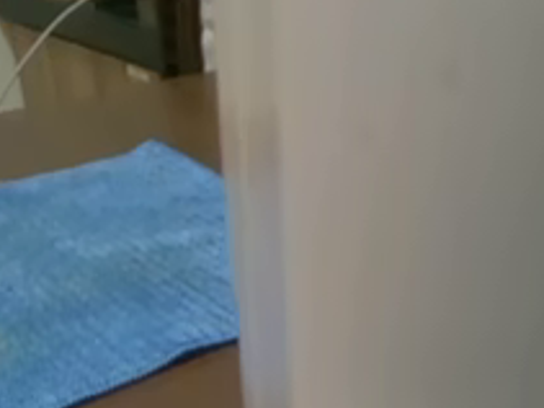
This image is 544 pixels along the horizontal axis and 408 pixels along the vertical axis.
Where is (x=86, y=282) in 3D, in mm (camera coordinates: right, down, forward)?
(-99, 44, 488)

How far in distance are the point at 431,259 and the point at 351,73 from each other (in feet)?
0.039

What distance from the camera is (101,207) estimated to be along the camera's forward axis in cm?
58.9

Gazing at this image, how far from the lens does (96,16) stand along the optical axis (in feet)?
4.268

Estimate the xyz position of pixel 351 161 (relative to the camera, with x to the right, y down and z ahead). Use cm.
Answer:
(0.5, -0.2, 5.0)

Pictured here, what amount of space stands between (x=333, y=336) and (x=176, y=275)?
439mm

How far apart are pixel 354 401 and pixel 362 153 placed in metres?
0.016

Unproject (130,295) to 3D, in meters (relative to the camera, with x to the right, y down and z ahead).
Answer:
(-0.073, 0.049, 0.469)

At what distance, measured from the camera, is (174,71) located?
3.566 feet

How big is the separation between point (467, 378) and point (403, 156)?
0.015 m

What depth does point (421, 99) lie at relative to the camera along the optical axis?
0.048 metres

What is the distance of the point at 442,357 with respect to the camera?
5.2cm

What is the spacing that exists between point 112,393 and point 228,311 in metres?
0.076

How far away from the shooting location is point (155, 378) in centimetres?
39.6

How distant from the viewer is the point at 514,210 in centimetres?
5.0

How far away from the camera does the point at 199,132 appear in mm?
735

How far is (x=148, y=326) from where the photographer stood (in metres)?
0.434
